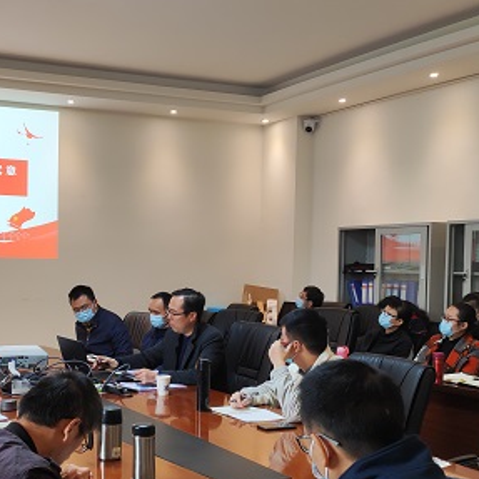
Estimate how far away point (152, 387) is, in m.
3.94
